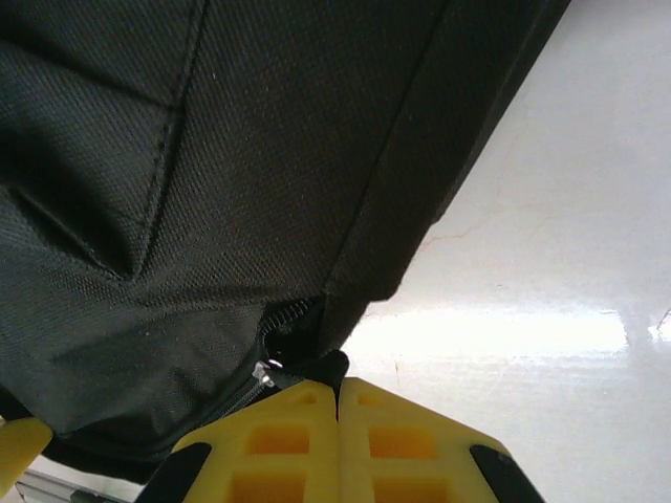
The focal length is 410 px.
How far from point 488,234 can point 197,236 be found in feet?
0.449

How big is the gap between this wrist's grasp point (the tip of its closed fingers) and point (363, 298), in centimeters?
2.4

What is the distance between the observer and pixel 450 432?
0.221 feet

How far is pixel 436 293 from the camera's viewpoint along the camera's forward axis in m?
0.209

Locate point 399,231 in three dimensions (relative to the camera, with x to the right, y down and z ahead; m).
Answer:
(0.015, -0.005, 0.092)

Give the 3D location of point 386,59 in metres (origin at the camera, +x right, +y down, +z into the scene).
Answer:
(0.010, -0.036, 0.076)

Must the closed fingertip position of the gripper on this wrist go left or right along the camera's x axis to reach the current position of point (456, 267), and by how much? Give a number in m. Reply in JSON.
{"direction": "right", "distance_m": 0.058}

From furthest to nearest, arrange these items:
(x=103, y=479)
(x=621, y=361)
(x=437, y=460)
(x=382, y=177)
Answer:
(x=103, y=479) > (x=621, y=361) > (x=382, y=177) > (x=437, y=460)

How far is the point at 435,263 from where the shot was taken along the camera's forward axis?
0.204 metres

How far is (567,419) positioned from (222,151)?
8.08 inches

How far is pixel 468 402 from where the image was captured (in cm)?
22.2

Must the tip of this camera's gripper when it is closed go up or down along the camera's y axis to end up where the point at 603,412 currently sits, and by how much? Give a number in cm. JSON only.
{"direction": "down", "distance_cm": 4.1}

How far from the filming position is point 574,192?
16.6 centimetres

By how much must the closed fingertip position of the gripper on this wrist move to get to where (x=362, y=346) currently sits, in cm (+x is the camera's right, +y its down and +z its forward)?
(1.6, 2.2, 14.8)

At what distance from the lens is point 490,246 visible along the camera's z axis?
0.189 meters

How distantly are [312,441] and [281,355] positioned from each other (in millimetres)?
39

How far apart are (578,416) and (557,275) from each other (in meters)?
0.073

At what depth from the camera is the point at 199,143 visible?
3.35 inches

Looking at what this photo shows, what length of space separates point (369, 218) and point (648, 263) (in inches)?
5.46

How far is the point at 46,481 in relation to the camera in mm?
595

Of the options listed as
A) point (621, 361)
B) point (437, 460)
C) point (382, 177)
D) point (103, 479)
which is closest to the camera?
point (437, 460)

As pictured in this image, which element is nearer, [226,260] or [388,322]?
[226,260]

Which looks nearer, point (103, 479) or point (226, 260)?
point (226, 260)

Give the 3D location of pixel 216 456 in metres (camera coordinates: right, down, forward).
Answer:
(-0.017, 0.030, 0.061)

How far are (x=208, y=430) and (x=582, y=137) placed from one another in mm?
166

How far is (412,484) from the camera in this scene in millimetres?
59

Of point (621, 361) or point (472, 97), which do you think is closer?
point (472, 97)
